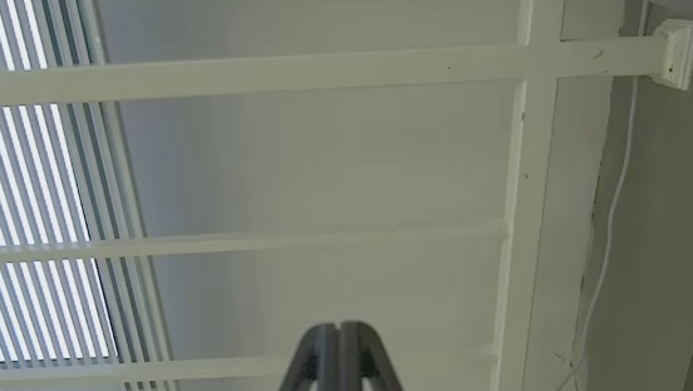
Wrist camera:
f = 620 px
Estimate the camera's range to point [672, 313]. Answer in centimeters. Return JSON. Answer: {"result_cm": 71.7}
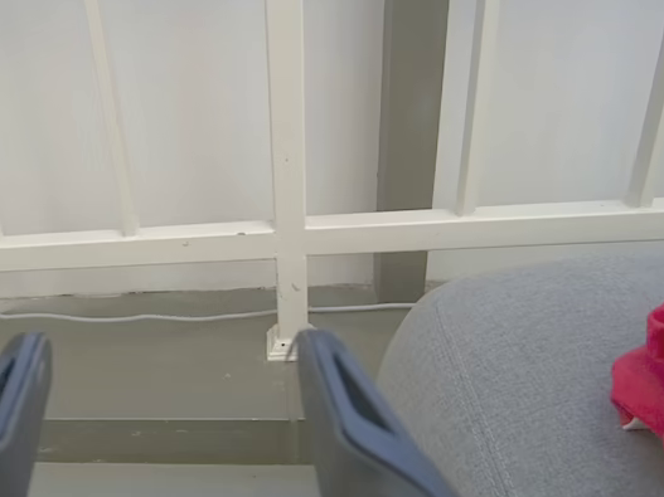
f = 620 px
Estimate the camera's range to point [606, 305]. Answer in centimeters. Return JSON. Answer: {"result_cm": 43.3}
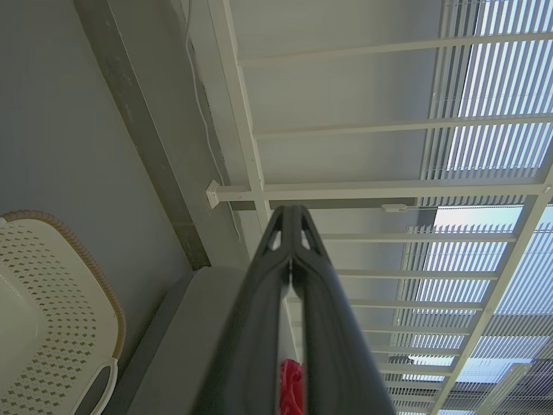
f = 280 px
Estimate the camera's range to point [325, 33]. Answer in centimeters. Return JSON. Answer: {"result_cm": 78.8}
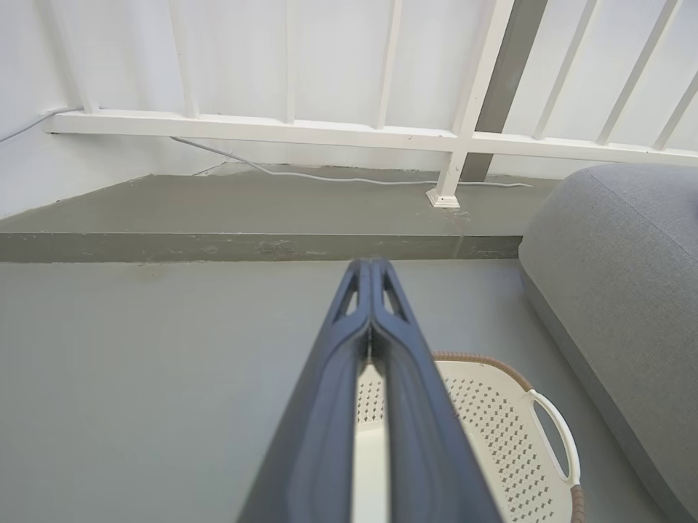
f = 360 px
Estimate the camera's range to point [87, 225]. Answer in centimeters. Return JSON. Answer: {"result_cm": 70.4}
